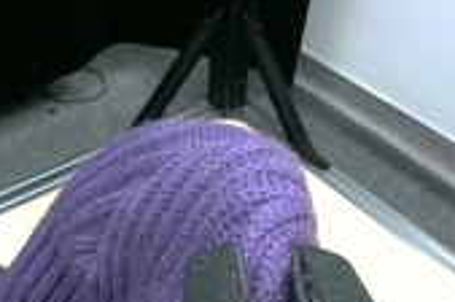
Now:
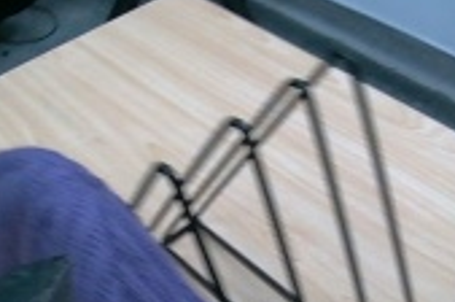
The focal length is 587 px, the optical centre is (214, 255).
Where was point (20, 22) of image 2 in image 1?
[70, 82]
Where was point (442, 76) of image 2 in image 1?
out of view
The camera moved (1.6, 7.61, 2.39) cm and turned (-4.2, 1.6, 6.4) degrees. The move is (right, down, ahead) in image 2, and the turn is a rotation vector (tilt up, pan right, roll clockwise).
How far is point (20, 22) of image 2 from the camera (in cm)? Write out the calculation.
In image 1: (70, 82)
Lens distortion: small
Without the rotation = (70, 82) rotated by (4.2, -1.6, -6.4) degrees = (27, 51)
Disparity in y = 51 − 22 = 29 px
Pixels from centre = 51 − 255 = -204 px
Depth = (focal length × move down − pixels from centre × move ahead) / disparity = (587 × 7.61 − (-204) × 2.39) / 29 = (4467.07 − (-487.56)) / 29 = 4954.63 / 29 = 170.8 cm
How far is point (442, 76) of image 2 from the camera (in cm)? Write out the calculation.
In image 1: out of view, so can't triangulate
Depth ≈ 146.2 cm
